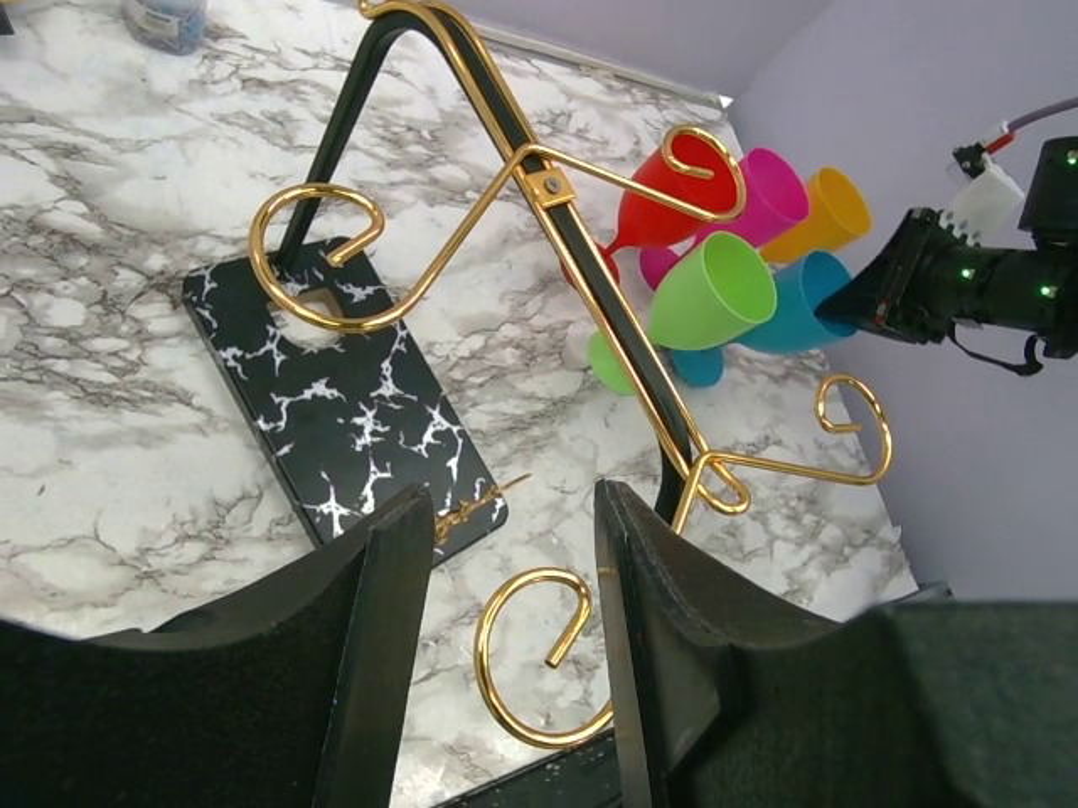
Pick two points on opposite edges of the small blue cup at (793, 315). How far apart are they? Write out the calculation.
Physical size: about 8.0 cm
Opposite edges: (789, 265), (797, 351)
Size in pixels = sqrt((797 - 789)^2 + (351 - 265)^2) = 86 px
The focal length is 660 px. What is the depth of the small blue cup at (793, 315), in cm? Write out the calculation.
Distance = focal length * physical size / size in pixels = 660 * 8.0 / 86 = 61.4 cm
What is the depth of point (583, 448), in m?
0.597
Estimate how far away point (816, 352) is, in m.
0.855
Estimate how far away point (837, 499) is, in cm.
76.6
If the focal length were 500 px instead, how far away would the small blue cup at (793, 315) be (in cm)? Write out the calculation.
Distance = focal length * physical size / size in pixels = 500 * 8.0 / 86 = 46.5 cm
